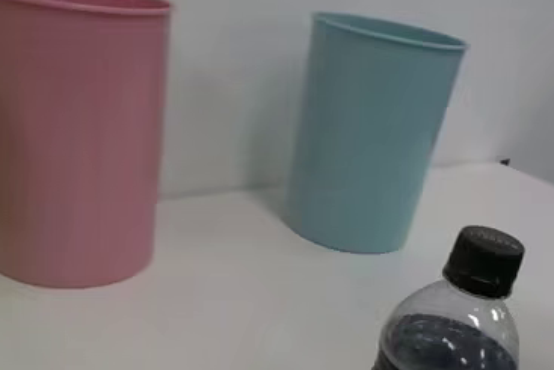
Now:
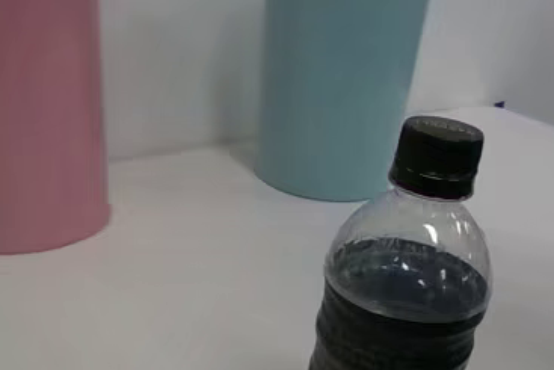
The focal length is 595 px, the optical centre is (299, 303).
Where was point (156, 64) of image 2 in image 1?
[200, 115]
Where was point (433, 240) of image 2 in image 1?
[476, 326]
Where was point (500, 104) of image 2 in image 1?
[506, 162]
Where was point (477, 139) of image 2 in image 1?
[520, 253]
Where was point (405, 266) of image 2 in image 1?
[451, 346]
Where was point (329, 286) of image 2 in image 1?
[384, 356]
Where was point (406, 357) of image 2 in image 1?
out of view
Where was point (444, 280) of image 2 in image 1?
[483, 359]
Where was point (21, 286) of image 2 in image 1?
[79, 321]
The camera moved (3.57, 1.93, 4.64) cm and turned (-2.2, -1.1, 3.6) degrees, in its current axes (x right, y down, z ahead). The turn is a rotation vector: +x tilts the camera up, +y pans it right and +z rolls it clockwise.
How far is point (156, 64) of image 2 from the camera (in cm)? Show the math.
Same point in image 1: (200, 115)
Lens distortion: small
With the camera's turn undone = (200, 115) rotated by (2.2, 1.1, -3.6) degrees = (198, 97)
Disparity in x = 198 - 156 = 42 px
Pixels from centre = 198 - 299 = -101 px
Depth = (focal length × move right - pixels from centre × move ahead) / disparity = (595 × 3.57 - (-101) × 4.64) / 42 = (2124.15 - (-468.64)) / 42 = 2592.79 / 42 = 61.7 cm
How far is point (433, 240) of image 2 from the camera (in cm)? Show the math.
Same point in image 1: (476, 326)
Lens distortion: small
With the camera's turn undone = (476, 326) rotated by (2.2, 1.1, -3.6) degrees = (489, 292)
Disparity in x = 489 - 433 = 56 px
Pixels from centre = 489 - 299 = 190 px
Depth = (focal length × move right - pixels from centre × move ahead) / disparity = (595 × 3.57 - 190 × 4.64) / 56 = (2124.15 - 881.6) / 56 = 1242.55 / 56 = 22.2 cm
